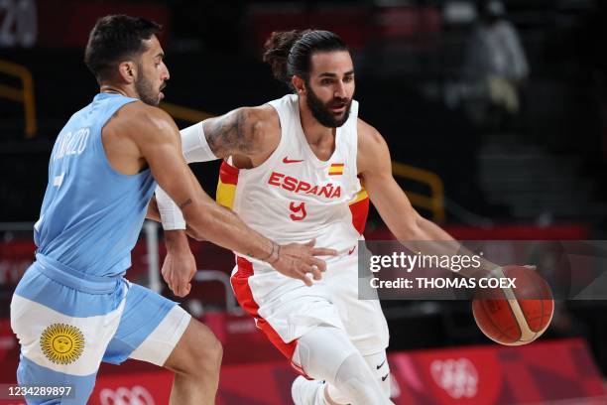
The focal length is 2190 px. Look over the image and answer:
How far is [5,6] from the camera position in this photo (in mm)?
23703

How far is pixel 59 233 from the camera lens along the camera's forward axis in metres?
9.00

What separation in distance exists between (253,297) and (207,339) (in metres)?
1.14

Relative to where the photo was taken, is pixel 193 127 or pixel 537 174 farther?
pixel 537 174

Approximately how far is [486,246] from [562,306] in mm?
1669

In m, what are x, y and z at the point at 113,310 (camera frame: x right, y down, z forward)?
(-0.80, 0.45, 9.23)

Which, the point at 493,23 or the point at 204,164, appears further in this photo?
the point at 493,23

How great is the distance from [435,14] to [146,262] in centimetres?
1338

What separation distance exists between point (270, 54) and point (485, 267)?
59.8 inches

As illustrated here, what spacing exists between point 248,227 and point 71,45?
1601cm

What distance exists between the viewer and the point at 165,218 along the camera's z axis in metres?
10.0

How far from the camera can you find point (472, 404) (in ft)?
55.9

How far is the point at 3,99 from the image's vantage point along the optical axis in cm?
2177

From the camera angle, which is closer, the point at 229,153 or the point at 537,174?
the point at 229,153

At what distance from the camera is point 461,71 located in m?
28.1

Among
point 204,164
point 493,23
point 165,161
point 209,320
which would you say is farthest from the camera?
point 493,23

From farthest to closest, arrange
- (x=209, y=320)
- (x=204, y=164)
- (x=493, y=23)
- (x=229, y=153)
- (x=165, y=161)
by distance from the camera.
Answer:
(x=493, y=23) > (x=204, y=164) > (x=209, y=320) > (x=229, y=153) > (x=165, y=161)

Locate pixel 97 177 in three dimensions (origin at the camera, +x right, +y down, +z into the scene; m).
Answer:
(-0.83, -0.10, 8.83)

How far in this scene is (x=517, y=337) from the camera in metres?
10.5

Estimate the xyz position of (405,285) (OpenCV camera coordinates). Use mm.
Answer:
(747, 608, 16078)

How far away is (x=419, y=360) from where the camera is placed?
17.1 metres

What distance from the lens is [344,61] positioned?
33.7ft

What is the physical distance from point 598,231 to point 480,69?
193 inches
